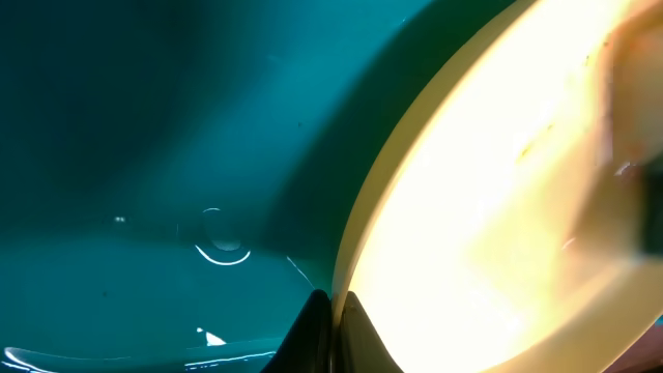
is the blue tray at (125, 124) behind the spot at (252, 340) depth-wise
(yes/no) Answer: No.
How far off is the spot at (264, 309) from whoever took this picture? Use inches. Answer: 4.5
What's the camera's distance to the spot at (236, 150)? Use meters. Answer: 0.085
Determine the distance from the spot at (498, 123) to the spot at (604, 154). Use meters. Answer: 0.056
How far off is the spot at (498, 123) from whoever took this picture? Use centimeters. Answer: 9.4
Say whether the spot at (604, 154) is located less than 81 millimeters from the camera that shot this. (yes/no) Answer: No.
